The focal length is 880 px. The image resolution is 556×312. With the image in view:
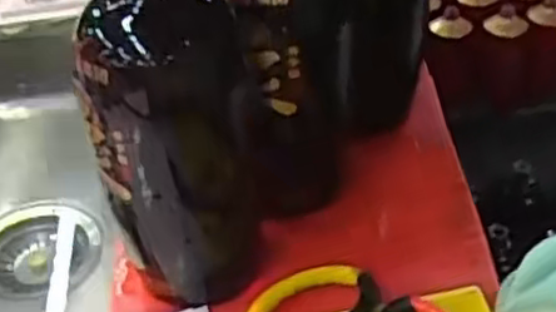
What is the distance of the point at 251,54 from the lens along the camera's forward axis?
0.456m

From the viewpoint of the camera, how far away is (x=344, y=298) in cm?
47.8

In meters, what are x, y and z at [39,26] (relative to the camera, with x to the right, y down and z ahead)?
(-0.220, -0.119, 0.805)

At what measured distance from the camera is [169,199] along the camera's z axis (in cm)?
43.1

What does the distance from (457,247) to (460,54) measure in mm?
1207

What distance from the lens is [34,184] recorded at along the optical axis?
713 millimetres

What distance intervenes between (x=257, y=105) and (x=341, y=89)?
6.27 inches

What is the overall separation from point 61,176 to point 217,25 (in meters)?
0.332

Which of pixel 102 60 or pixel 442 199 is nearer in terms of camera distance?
pixel 102 60

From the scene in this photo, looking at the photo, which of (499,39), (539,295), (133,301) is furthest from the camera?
(499,39)

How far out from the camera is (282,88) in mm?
480

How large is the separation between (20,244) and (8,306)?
0.060 metres

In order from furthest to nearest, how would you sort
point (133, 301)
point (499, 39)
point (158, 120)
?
1. point (499, 39)
2. point (133, 301)
3. point (158, 120)

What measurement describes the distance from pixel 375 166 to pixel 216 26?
0.568 feet

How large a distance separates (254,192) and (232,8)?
0.128m

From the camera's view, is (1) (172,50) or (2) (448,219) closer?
(1) (172,50)

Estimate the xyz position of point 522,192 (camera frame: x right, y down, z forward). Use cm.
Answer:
(33.9, 5.0, 124.0)

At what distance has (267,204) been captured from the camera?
1.731ft

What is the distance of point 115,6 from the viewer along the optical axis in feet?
1.255

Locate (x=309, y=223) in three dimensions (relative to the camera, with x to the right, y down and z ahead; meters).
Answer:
(0.019, 0.040, 0.527)

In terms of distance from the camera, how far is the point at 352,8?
1.917 feet

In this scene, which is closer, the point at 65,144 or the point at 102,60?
the point at 102,60

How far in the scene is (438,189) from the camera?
0.544 metres
